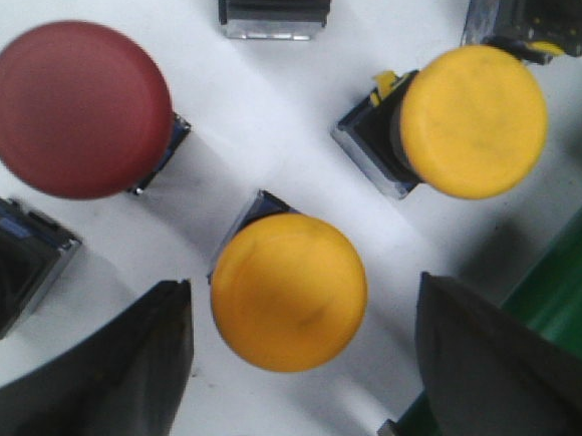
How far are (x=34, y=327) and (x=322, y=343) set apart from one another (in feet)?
0.39

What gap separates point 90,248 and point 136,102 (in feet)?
0.30

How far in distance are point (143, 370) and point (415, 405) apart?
0.09 meters

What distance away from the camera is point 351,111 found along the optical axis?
175 millimetres

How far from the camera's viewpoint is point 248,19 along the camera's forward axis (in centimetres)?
15.6

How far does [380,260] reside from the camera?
0.651ft

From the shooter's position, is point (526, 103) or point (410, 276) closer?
point (526, 103)

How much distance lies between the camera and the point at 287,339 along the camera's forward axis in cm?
11.8

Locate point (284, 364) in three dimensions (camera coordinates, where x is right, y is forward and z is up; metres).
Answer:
(-0.002, 0.119, -0.035)

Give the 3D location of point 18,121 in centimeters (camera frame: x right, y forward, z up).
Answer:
(-5.6, 10.3, 2.0)

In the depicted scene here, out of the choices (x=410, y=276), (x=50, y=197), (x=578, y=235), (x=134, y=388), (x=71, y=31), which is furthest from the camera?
(x=410, y=276)

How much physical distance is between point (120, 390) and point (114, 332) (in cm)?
1.5

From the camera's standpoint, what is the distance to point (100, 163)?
10.6 centimetres

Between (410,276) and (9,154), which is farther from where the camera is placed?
(410,276)

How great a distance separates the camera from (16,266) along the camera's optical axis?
14.5 cm

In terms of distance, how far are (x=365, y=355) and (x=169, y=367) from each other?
0.12 meters

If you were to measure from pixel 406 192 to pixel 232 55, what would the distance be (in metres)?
0.08

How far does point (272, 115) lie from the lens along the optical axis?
18.6 centimetres

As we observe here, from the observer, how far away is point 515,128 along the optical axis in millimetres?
121

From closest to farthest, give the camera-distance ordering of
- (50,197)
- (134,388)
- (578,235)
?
(134,388)
(578,235)
(50,197)

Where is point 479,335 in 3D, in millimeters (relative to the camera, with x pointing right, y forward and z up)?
(34, 90, -21)

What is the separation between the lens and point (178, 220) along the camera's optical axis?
18.5cm

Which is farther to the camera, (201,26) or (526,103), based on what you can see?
(201,26)
